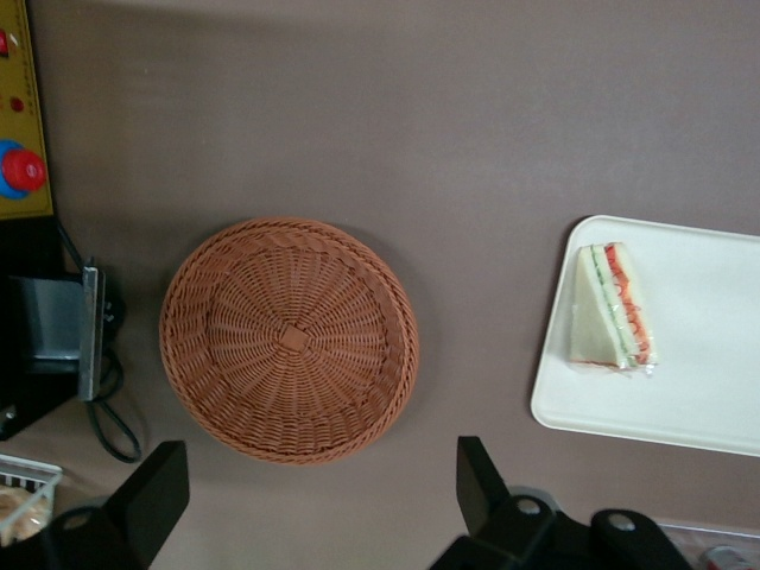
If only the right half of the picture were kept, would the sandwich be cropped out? no
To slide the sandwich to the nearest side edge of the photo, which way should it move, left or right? right
